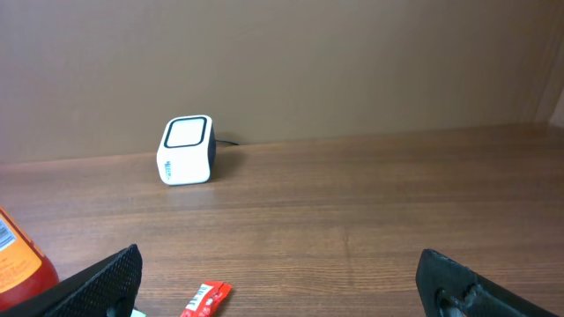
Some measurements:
Operator: How far sideways must you move the gripper to be aligned with the bottle?
Robot: left by 24.1 centimetres
Operator: How far ahead along the tool axis is the bottle from the TCP?
Robot: 12.7 centimetres
